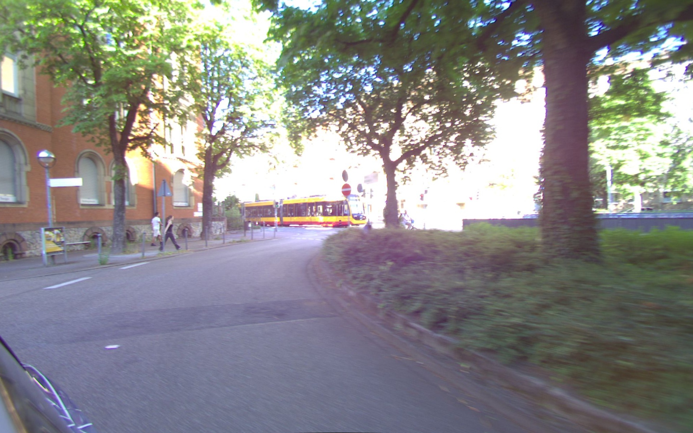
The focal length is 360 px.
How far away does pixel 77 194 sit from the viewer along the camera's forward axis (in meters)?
16.9

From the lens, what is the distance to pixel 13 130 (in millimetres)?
13637

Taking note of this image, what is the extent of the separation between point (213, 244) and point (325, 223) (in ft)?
61.3

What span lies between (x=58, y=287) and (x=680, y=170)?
137 ft

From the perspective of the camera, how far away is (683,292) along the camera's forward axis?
359 cm

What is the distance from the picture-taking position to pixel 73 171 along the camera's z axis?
1670 centimetres

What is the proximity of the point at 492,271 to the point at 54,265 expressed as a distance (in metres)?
13.6

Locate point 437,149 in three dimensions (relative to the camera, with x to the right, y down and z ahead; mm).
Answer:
(3716, -2445, 13889)

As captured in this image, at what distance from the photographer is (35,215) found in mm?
14538

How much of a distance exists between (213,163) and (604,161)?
33.0m

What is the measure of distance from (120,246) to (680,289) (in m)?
17.2

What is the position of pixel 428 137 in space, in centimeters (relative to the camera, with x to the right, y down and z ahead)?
(369, -320, 1528)

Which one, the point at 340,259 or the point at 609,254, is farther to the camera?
the point at 340,259

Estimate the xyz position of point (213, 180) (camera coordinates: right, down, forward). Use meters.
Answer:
(-7.78, -2.09, 22.01)

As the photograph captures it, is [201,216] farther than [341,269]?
Yes

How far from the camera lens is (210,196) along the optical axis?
21.6 meters

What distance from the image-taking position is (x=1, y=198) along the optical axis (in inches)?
526

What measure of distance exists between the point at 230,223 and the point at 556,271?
2767cm

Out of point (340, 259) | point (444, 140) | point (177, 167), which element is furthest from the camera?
point (177, 167)

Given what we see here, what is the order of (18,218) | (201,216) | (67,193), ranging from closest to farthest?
1. (18,218)
2. (67,193)
3. (201,216)

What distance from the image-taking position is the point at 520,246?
657 centimetres

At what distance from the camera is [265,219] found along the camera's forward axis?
48.3 m

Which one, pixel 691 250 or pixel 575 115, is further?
pixel 691 250
